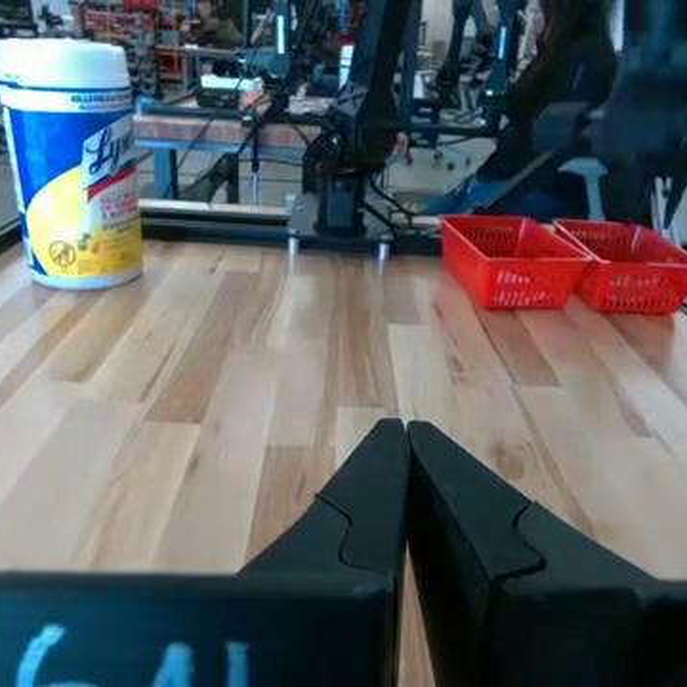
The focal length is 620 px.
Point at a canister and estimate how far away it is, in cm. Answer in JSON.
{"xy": [71, 163], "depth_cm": 53.3}
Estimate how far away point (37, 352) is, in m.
0.478
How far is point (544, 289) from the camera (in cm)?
60.7
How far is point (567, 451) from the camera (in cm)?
40.5
